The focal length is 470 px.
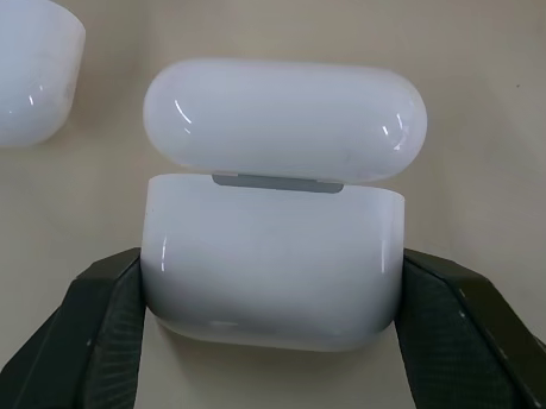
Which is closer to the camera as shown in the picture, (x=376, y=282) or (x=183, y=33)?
(x=376, y=282)

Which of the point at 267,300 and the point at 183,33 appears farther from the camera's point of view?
the point at 183,33

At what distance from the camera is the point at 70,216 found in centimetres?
10.7

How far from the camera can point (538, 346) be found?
0.213 ft

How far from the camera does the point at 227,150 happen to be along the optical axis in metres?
0.079

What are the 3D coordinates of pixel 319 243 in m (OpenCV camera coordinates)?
(0.008, 0.007, 0.084)

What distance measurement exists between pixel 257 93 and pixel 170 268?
0.113 ft

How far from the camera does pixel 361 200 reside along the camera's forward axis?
8.7cm

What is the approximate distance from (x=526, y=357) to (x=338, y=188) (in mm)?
40

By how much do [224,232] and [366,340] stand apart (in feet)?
0.108

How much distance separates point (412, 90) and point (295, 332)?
0.153 feet

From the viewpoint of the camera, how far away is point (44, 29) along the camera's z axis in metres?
0.100

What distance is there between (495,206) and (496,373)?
0.193 feet

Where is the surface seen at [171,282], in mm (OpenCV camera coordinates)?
(-19, 14, 84)

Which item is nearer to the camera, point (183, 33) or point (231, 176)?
point (231, 176)

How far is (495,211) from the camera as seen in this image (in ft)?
0.369

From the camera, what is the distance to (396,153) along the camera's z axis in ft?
0.259

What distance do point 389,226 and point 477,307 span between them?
0.022 metres

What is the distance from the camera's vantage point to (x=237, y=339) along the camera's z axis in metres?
0.087

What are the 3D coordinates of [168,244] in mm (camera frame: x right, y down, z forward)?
(-19, 7, 85)

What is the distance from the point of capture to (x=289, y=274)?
8.3 centimetres
